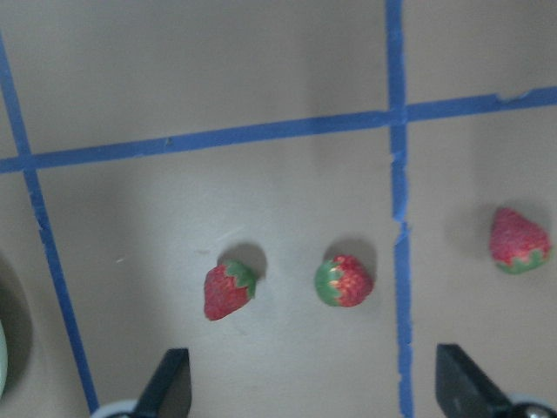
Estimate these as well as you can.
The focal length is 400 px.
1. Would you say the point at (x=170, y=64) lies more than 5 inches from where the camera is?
Yes.
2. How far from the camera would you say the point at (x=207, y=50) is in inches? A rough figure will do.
9
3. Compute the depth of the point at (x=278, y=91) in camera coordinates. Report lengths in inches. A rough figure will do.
9
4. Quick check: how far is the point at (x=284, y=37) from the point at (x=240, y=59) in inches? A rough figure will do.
1
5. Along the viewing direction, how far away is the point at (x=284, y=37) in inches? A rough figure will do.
9
